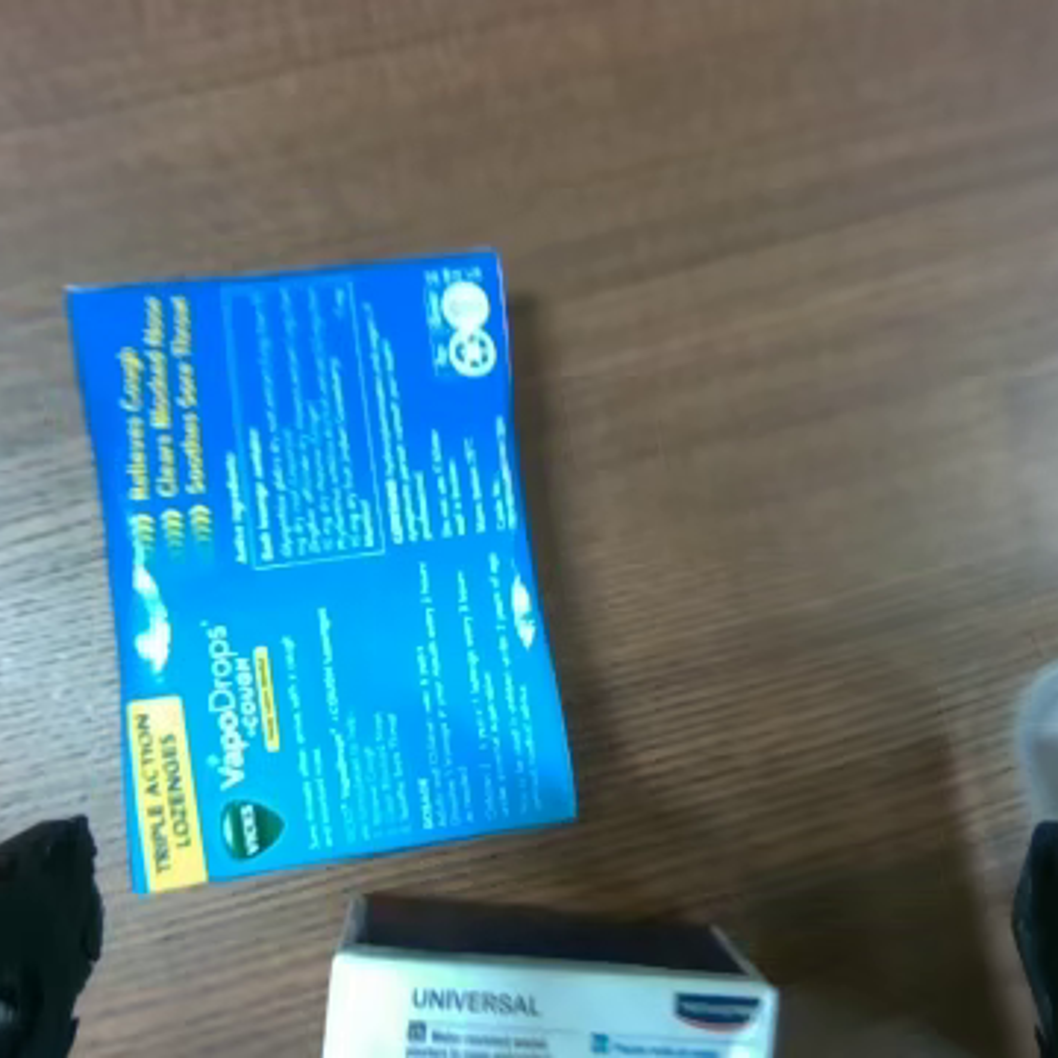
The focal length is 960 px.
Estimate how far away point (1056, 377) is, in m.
0.234
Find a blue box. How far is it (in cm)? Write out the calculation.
Pixel: (327, 574)
Edges: (292, 275), (356, 856)
Span in pixels = sqrt((356 - 292)**2 + (856 - 275)**2) = 585 px
Real span ~ 11.0 cm
Depth = focal length * real span / span in pixels = 960 * 11.0 / 585 = 18.1 cm
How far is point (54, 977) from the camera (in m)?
0.087
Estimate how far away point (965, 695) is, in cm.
22.4
